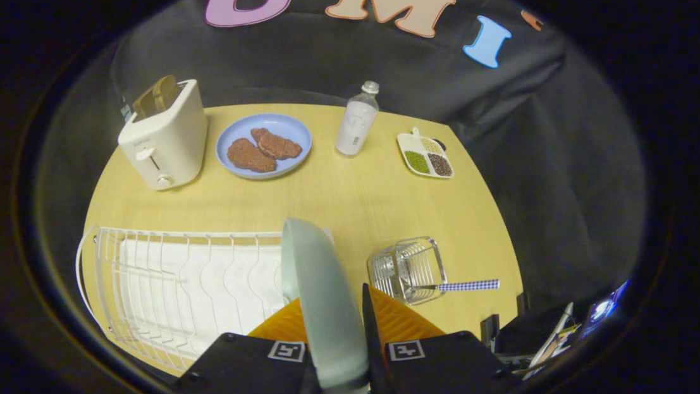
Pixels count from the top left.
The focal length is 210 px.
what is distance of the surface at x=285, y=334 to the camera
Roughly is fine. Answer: Around 7 centimetres.
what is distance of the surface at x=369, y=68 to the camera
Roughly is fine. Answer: Around 57 centimetres.
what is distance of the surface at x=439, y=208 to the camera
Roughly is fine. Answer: Around 45 centimetres.
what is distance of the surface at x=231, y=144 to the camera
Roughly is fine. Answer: Around 39 centimetres.
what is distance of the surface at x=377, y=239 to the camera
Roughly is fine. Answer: Around 36 centimetres.
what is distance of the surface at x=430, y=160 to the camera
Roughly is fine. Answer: Around 52 centimetres.
